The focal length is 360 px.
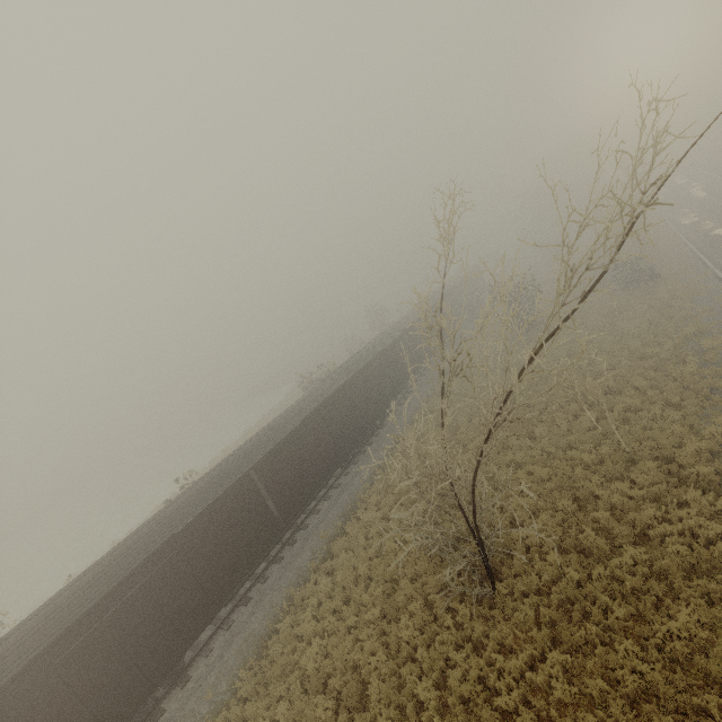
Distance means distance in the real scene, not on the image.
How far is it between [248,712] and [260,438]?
10302 millimetres

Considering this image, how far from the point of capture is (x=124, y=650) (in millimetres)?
11398

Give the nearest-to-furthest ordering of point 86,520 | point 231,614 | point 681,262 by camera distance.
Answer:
1. point 231,614
2. point 681,262
3. point 86,520

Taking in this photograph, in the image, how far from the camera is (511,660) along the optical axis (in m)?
9.62

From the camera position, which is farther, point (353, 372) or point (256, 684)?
point (353, 372)

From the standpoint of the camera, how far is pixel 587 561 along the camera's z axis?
10828 millimetres

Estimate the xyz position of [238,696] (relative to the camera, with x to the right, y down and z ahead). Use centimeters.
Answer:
(-396, 1085, 1167)

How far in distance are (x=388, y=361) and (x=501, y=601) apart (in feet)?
58.0

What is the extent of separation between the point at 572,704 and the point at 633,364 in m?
17.0

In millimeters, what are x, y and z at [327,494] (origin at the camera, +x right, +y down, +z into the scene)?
(-1901, 7638, 20625)

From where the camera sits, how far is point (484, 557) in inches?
417

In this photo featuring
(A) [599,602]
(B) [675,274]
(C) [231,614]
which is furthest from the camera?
(B) [675,274]

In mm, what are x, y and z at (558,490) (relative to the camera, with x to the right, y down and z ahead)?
(7640, 4984, 13930)

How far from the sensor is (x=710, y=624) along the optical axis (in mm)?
8336

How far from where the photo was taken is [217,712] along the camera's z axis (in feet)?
38.8

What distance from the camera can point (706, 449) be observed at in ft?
41.6

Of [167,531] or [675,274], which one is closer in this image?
[167,531]

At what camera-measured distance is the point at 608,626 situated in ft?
30.6

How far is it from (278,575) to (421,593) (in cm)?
704

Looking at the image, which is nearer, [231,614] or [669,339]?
[231,614]
